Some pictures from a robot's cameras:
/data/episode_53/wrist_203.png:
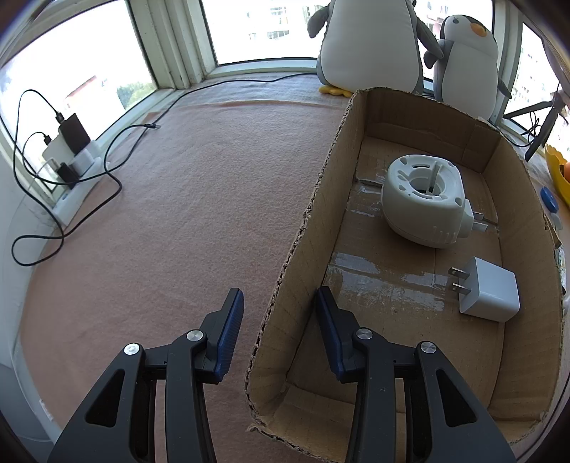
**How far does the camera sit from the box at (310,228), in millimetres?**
About 93 millimeters

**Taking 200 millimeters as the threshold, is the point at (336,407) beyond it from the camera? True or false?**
False

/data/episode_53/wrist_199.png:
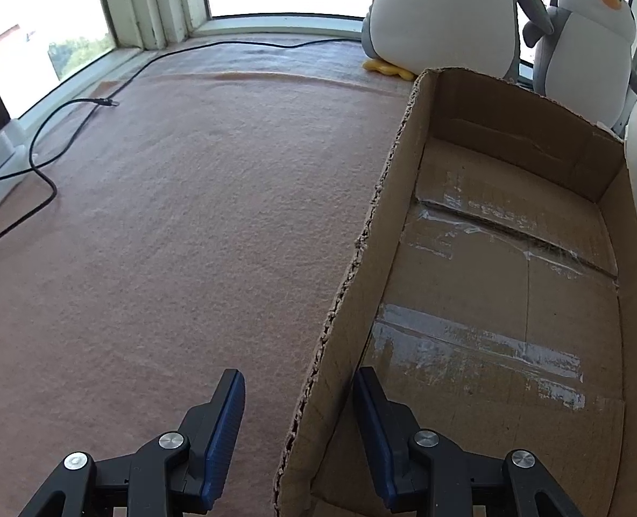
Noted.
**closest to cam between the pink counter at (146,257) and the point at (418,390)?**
The point at (418,390)

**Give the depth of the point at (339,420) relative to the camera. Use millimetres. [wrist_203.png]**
About 85 millimeters

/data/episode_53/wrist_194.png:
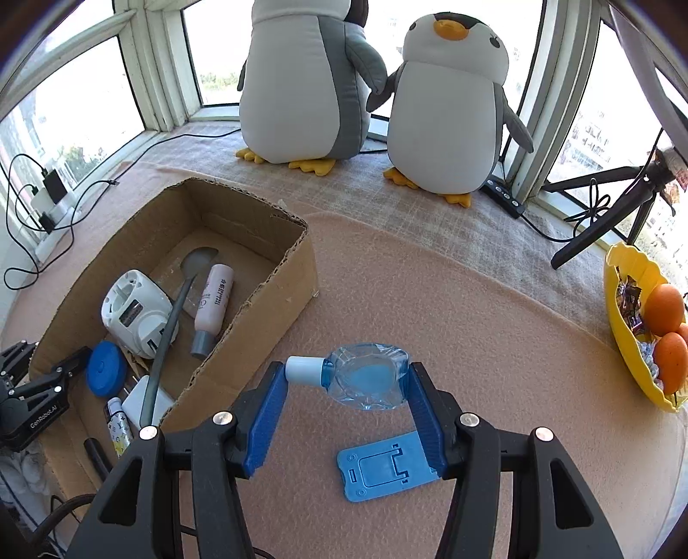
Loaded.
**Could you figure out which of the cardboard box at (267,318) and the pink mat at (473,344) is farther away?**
The pink mat

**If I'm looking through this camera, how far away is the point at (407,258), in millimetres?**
About 224 millimeters

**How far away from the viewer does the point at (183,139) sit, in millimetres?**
About 394 millimeters

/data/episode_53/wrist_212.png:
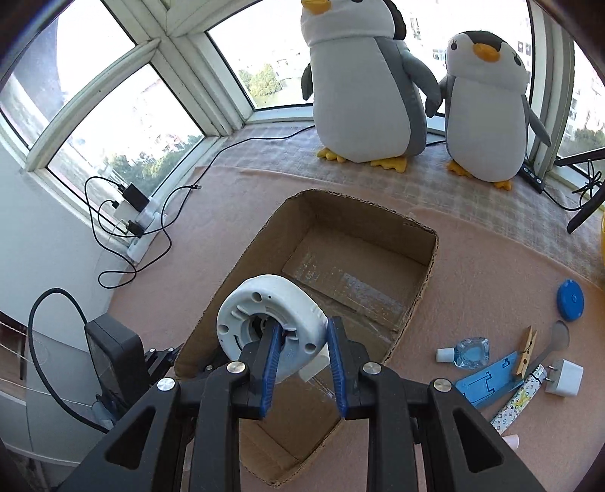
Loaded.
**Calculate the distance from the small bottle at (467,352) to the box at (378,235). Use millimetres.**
About 154 millimeters

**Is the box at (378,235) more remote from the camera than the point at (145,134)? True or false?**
False

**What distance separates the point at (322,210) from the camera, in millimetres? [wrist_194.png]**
About 252 millimeters

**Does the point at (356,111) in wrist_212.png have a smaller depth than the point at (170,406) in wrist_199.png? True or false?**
False

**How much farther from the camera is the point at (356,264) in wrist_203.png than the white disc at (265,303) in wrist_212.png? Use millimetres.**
25 millimeters

